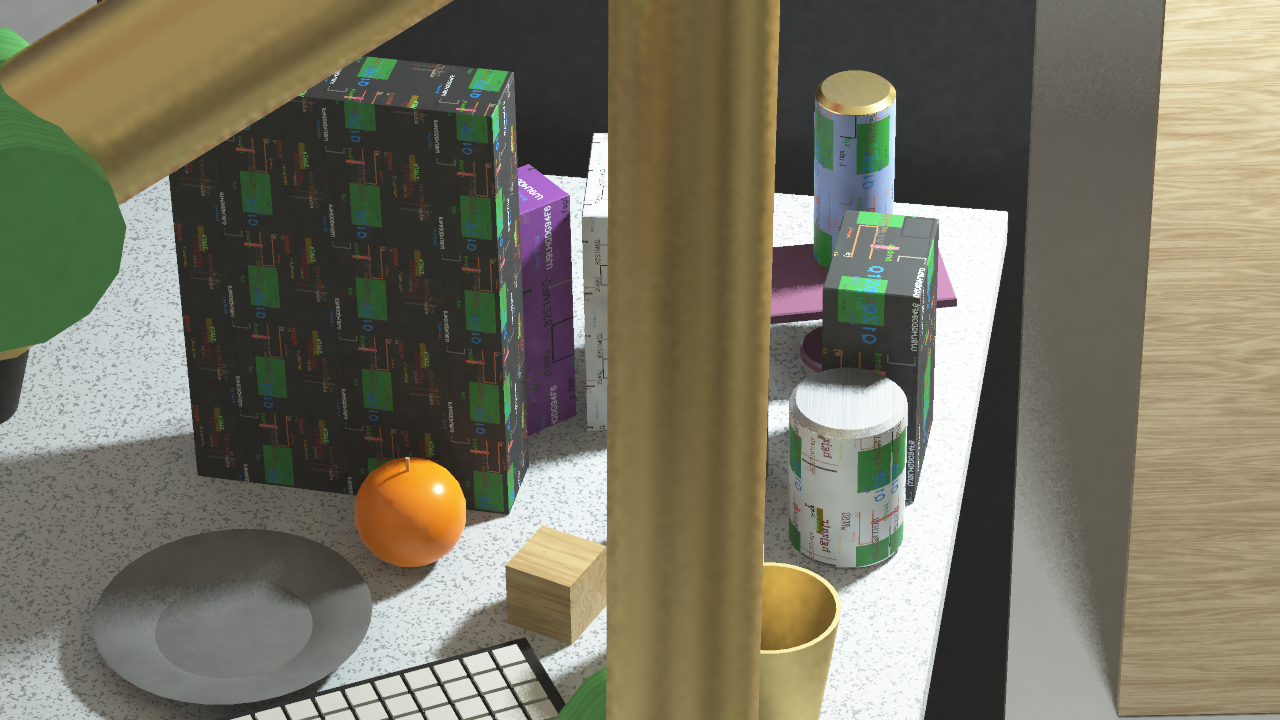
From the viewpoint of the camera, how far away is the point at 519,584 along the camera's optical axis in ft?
8.48

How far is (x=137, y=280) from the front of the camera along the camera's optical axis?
115.10 inches

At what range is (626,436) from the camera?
2.09 metres

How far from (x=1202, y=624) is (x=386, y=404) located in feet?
3.78

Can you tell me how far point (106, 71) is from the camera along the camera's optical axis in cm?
185.7

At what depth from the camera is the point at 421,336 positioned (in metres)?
2.63

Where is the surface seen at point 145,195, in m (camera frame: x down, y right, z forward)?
(-0.118, -0.356, 3.012)

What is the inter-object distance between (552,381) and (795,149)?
36.8cm

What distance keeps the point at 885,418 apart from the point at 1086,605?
123.7 centimetres

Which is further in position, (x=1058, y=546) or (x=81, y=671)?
(x=1058, y=546)

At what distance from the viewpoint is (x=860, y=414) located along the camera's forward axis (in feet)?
8.52

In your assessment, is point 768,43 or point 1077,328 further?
point 1077,328

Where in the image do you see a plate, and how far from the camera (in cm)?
[232, 616], 261.1 cm

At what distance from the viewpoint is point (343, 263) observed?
2.61 metres

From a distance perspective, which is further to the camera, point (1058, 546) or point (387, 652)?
point (1058, 546)

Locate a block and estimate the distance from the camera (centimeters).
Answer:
(556, 584), 256.7 centimeters

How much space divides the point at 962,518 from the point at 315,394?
2.311 feet

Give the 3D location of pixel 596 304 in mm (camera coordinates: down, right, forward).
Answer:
(-36, -28, 2710)

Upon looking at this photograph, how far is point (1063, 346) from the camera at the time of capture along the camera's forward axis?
13.511ft
